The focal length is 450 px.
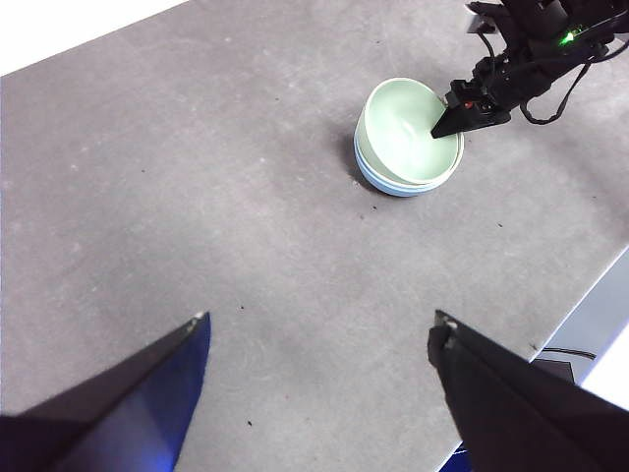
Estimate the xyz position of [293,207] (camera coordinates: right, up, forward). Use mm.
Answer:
(-38, 38, 588)

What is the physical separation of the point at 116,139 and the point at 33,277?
0.223 m

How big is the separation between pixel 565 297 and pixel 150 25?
0.770 m

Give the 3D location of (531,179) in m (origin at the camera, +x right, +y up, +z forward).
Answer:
(0.301, 0.083, 0.644)

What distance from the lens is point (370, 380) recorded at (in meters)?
0.476

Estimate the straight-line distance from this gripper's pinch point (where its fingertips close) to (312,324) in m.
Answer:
0.378

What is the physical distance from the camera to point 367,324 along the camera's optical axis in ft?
1.669

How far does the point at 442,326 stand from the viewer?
12.0 cm

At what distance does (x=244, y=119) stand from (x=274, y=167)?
0.105 m

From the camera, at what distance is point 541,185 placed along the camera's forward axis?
25.18 inches

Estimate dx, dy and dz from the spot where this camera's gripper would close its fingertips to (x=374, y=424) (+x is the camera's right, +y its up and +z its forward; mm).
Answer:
(54, -163, 321)

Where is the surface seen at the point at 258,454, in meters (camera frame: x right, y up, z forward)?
(-0.061, -0.210, 0.432)

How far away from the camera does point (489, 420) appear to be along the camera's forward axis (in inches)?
3.80

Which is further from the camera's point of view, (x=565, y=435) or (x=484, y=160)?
(x=484, y=160)

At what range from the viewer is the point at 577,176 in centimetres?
65.4

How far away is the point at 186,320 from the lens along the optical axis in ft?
1.636

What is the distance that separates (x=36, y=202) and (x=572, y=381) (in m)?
0.681

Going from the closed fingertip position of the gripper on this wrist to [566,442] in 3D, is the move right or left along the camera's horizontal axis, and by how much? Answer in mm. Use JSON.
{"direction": "right", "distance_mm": 40}

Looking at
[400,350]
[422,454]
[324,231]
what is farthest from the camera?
[324,231]

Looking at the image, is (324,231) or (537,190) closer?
(324,231)

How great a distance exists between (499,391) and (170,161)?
0.595 meters

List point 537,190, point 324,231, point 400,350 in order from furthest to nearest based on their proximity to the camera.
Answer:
1. point 537,190
2. point 324,231
3. point 400,350

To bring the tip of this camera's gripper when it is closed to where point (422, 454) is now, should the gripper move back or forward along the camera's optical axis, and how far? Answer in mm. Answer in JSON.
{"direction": "forward", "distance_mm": 310}

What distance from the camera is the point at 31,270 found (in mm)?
518

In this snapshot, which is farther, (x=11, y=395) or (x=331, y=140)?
(x=331, y=140)

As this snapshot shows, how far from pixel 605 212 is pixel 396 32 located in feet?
1.521

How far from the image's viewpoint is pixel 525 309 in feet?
1.751
